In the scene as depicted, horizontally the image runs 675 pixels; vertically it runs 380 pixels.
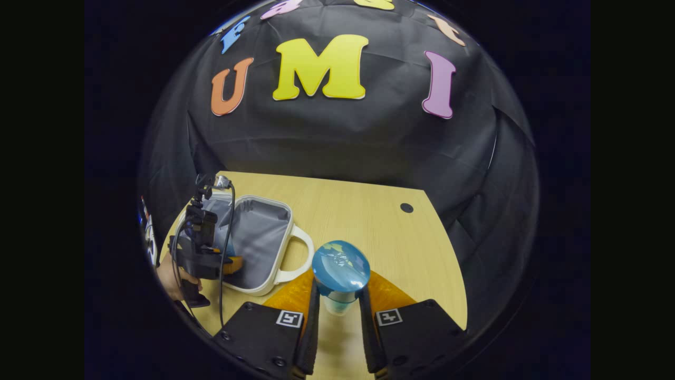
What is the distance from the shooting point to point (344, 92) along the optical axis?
50.5cm

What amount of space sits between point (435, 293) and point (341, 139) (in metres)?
0.665

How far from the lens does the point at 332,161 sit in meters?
0.710

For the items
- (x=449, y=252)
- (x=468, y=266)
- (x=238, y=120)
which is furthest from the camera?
(x=468, y=266)

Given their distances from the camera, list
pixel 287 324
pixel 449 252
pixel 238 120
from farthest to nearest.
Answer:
1. pixel 238 120
2. pixel 449 252
3. pixel 287 324

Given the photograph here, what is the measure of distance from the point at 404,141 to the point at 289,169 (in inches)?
20.08

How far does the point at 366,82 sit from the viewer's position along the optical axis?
0.469 m

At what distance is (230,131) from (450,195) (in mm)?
1144

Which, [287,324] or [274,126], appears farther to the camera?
[274,126]

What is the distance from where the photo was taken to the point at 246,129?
61.9cm

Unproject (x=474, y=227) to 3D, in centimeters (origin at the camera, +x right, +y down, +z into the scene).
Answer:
(83.4, 14.2, 78.7)

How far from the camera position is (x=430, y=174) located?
0.701 metres

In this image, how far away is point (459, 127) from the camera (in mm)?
522

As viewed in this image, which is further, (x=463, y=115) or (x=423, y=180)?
(x=423, y=180)

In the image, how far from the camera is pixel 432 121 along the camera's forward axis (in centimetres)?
53.1

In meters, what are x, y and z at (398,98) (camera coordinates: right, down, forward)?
(0.233, -0.450, 0.493)

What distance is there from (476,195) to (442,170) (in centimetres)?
34.3

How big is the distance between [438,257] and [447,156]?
0.507 meters

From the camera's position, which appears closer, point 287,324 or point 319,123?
point 287,324

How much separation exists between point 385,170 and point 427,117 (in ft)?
1.047

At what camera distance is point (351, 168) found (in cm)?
72.7

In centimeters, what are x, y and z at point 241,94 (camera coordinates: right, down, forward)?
(-39.3, -53.2, 49.9)

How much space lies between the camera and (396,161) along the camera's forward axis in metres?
0.681
